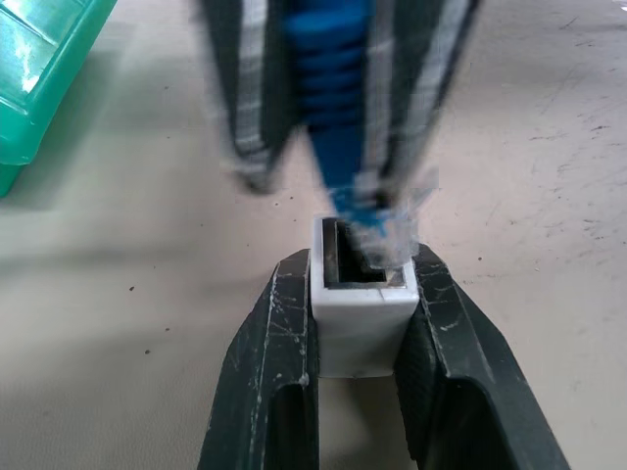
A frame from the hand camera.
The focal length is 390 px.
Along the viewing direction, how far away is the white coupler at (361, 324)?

7 cm

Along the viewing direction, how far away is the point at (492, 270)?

10 cm

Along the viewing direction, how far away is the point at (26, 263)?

11 cm

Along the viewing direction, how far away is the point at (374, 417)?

8 cm

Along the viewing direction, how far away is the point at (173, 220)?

11 cm

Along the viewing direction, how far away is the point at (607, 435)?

8 cm

